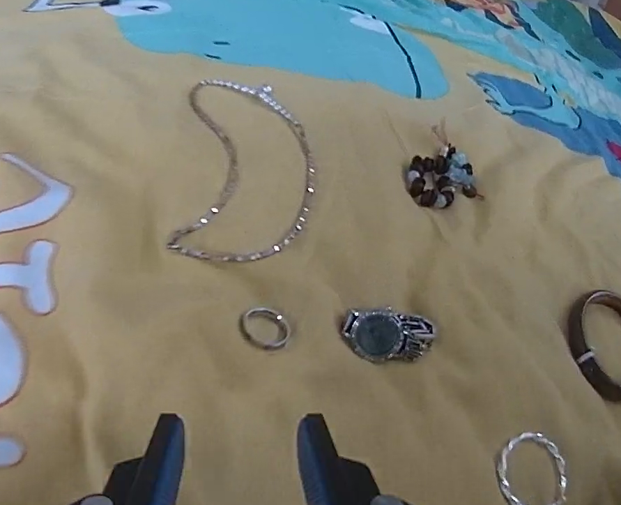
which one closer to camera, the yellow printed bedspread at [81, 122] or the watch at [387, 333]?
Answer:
The watch.
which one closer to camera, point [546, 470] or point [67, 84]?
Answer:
Point [546, 470].
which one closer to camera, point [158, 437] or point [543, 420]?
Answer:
Point [158, 437].
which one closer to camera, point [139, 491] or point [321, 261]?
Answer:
Point [139, 491].
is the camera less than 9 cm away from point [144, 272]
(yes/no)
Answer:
No.
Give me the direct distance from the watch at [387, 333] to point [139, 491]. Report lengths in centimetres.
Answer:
13.1 cm.
